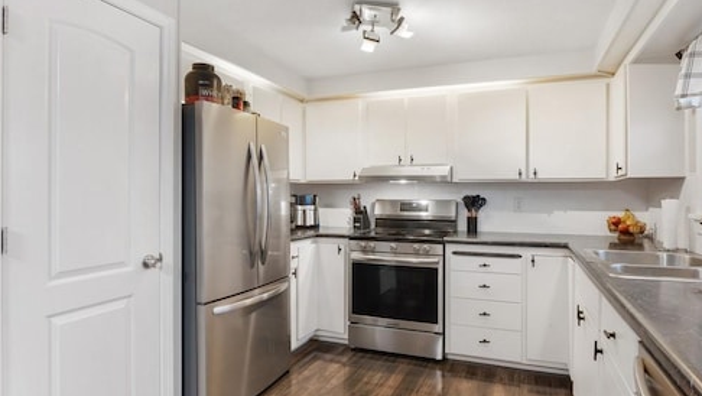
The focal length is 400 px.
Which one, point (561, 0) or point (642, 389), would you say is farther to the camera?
point (561, 0)

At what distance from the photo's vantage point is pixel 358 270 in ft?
10.6

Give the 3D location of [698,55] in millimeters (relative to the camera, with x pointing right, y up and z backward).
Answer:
(1702, 696, -1835)

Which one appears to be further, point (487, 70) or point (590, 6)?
point (487, 70)

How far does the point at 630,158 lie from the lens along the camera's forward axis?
240 cm

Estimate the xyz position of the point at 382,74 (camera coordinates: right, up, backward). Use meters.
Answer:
(0.29, 1.08, -3.56)

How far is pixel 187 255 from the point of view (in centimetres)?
220

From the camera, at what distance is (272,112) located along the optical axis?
11.3ft

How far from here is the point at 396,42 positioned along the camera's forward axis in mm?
2926

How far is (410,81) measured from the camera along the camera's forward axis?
11.3 feet

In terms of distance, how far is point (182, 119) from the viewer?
223 centimetres

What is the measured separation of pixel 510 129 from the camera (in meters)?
3.15

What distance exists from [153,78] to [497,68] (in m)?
2.43

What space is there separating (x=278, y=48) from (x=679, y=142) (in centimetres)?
279

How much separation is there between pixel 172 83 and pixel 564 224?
9.86 ft

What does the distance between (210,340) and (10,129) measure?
1.25m

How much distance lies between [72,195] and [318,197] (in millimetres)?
2593

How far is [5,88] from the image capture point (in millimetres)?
1544

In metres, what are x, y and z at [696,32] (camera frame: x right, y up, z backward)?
(1.79, 0.85, -1.94)

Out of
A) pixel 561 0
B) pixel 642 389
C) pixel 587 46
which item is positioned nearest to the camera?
pixel 642 389

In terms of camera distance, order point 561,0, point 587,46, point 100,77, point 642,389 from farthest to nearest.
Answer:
point 587,46 → point 561,0 → point 100,77 → point 642,389

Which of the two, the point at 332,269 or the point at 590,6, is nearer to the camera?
the point at 590,6

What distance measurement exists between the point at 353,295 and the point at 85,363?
188cm
